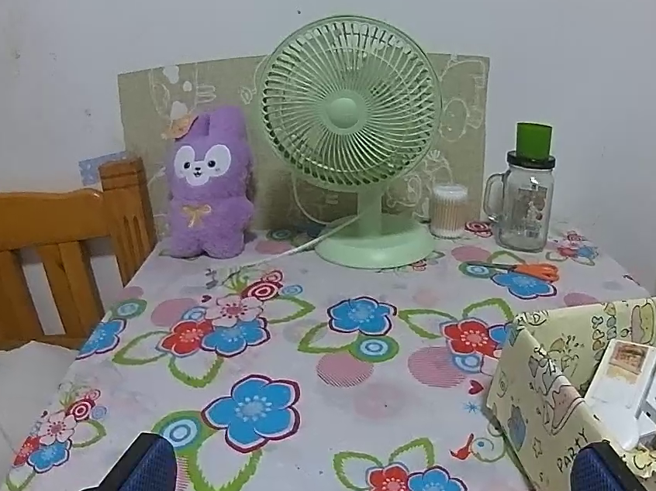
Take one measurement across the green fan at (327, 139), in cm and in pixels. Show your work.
True size ~ 19.6 cm
Edges: (266, 136), (429, 146)
Apparent size = sqrt((429 - 266)**2 + (146 - 136)**2) = 163 px
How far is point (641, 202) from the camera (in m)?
0.816
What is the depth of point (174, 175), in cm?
64.2
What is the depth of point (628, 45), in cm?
66.9
